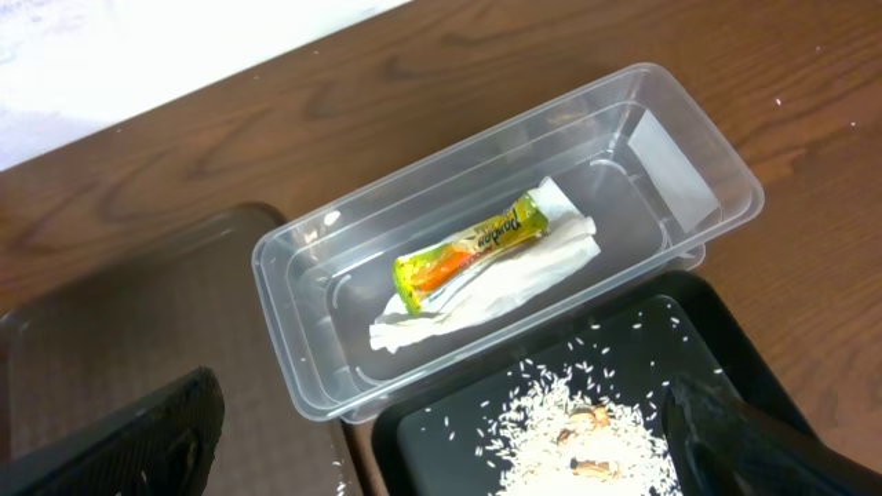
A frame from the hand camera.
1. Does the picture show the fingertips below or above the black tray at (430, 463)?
The fingertips appear above the black tray at (430, 463) in the picture.
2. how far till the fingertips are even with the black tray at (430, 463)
17 centimetres from the fingertips.
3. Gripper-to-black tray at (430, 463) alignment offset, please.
Just 1 centimetre left and 22 centimetres down.
